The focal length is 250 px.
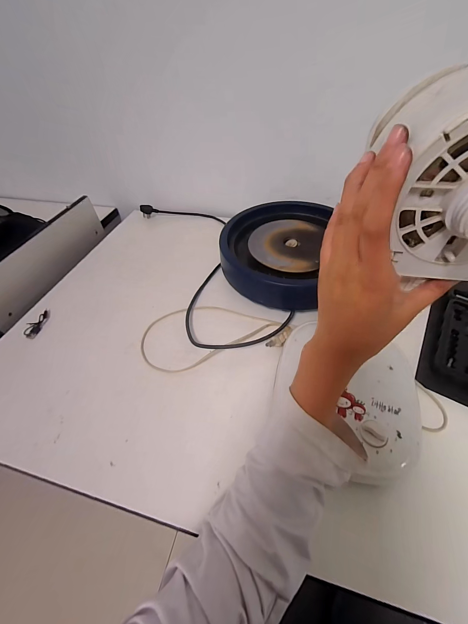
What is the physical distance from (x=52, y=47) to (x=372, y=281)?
137.9cm

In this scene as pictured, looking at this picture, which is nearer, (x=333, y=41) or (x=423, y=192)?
(x=423, y=192)

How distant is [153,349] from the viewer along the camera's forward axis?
1.495 ft

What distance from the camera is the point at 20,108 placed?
0.840m

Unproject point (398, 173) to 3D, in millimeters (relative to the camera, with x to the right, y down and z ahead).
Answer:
(92, -77, 141)

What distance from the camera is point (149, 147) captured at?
2.790 feet

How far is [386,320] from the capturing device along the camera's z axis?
19.4 centimetres

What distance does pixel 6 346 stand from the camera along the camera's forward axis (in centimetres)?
47.6

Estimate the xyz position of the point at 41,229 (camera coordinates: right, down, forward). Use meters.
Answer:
(-0.453, -0.194, 0.593)

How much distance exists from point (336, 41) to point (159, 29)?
0.539 metres

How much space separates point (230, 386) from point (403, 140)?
359mm

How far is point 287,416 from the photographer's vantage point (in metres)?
0.233

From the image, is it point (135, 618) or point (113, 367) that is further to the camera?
point (113, 367)

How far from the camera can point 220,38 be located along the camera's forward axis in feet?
2.329

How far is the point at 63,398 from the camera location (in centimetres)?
40.7

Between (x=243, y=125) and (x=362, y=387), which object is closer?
(x=362, y=387)

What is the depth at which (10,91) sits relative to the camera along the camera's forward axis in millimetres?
814

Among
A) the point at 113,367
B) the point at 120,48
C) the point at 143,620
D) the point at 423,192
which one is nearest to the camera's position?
the point at 423,192

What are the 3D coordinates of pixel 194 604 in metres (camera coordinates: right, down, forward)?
(-0.030, 0.222, 0.191)

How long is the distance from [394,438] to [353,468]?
0.366ft

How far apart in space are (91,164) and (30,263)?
45.5cm

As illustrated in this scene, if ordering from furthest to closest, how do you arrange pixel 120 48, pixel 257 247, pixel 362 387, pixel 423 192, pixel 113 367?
pixel 120 48
pixel 257 247
pixel 113 367
pixel 362 387
pixel 423 192

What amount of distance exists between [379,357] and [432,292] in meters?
0.208
